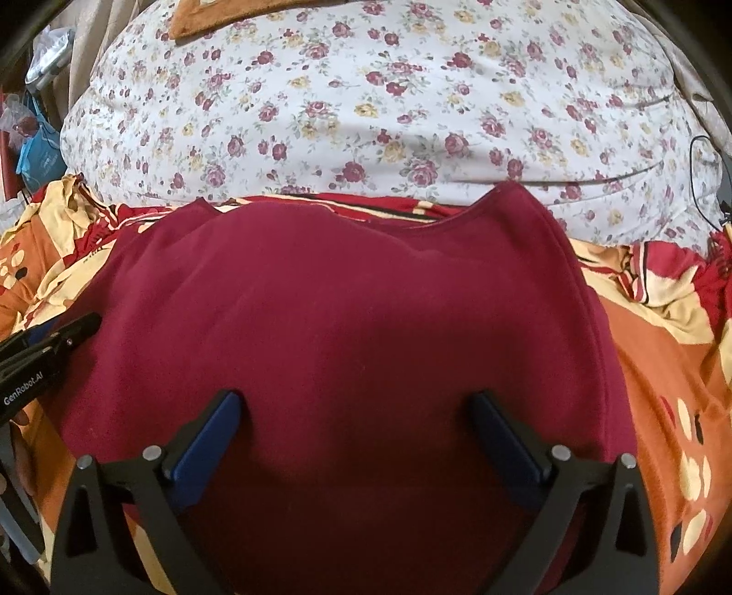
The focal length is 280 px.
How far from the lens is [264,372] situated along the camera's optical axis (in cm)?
11.2

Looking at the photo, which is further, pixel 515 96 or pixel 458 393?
pixel 515 96

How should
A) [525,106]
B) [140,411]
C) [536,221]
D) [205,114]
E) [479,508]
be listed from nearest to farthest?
[479,508] → [140,411] → [536,221] → [525,106] → [205,114]

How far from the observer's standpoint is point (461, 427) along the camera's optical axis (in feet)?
0.316

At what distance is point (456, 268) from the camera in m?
0.146

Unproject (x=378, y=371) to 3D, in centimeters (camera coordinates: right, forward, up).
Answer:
(1.0, 11.1, -2.4)

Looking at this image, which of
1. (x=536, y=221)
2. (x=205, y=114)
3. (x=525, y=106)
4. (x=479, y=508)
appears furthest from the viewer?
(x=205, y=114)

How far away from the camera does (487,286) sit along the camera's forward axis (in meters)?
0.136

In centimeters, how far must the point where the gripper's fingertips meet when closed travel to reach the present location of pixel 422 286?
6.0

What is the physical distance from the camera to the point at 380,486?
86mm

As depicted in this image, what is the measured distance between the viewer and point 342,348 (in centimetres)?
11.7

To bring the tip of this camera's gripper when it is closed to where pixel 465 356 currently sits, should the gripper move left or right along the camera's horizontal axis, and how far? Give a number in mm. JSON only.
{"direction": "right", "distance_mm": 47}

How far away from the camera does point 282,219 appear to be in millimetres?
174

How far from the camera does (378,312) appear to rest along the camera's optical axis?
0.127 metres

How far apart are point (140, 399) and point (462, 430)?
14.8 cm

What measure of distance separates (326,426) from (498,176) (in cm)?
28.4

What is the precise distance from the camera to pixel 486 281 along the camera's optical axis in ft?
0.454

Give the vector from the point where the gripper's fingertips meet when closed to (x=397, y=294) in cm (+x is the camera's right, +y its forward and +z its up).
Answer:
(2.0, 0.4, 4.5)

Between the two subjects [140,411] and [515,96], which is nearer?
[140,411]

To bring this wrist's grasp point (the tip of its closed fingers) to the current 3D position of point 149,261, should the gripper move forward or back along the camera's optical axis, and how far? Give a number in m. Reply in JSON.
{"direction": "forward", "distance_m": 0.046}

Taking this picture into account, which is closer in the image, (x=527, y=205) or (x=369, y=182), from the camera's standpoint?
(x=527, y=205)

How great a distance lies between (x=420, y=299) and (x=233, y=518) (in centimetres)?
12.5

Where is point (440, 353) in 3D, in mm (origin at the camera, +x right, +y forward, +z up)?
(37, 115, -17)

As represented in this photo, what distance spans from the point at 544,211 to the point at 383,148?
0.599ft

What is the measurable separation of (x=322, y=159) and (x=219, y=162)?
145 millimetres

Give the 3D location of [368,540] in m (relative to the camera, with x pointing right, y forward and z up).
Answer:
(0.005, 0.071, -0.076)

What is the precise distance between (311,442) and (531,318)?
115mm
